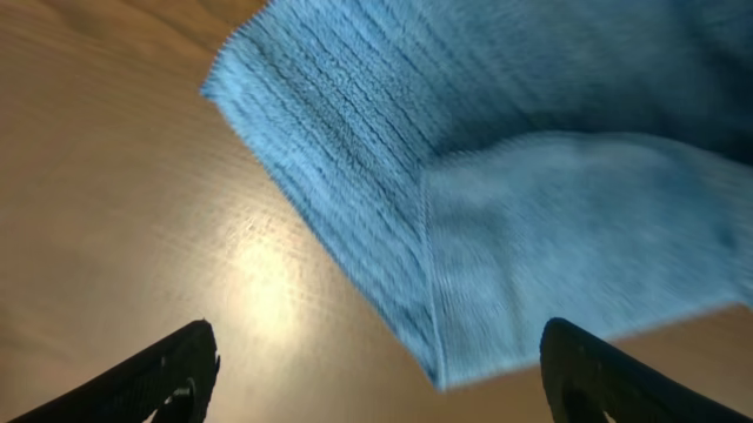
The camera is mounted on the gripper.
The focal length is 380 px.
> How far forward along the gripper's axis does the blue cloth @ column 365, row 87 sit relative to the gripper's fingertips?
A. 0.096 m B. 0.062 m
A.
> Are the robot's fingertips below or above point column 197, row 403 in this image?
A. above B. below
A.
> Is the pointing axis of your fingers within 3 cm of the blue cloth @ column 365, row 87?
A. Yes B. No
B.
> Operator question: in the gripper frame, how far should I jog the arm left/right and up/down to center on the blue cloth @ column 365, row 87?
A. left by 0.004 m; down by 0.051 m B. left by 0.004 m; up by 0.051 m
B.
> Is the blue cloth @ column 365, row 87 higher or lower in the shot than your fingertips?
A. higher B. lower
A.
